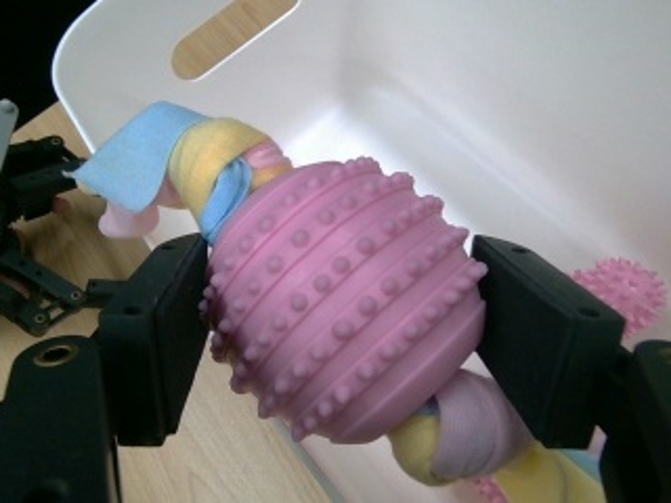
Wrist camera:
Find the depth of the spot at (594, 122).
[A] 21.7 centimeters
[B] 12.1 centimeters
[C] 6.7 centimeters
[D] 39.1 centimeters
A
how far apart the small pink spiky ball located at (630, 290) and the spot at (246, 93)
[A] 21.6 centimeters
[B] 43.6 centimeters
[C] 10.7 centimeters
[D] 5.3 centimeters
A
i need the depth for the small pink spiky ball located at (630, 290)
[A] 19.7 centimeters
[B] 13.3 centimeters
A
